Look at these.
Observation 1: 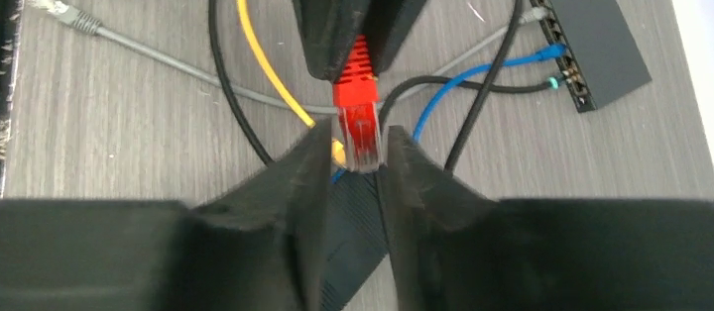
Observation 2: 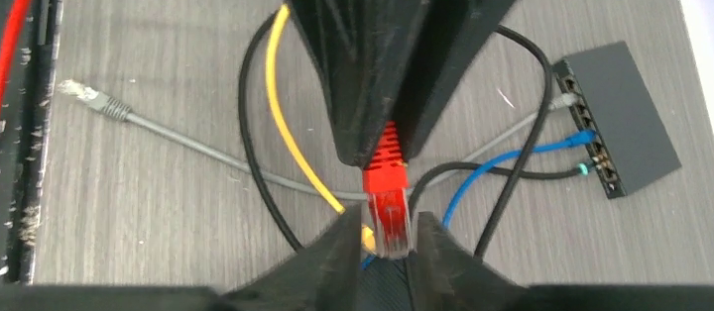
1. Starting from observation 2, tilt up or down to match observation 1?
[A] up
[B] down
B
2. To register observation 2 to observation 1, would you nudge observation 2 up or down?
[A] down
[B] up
B
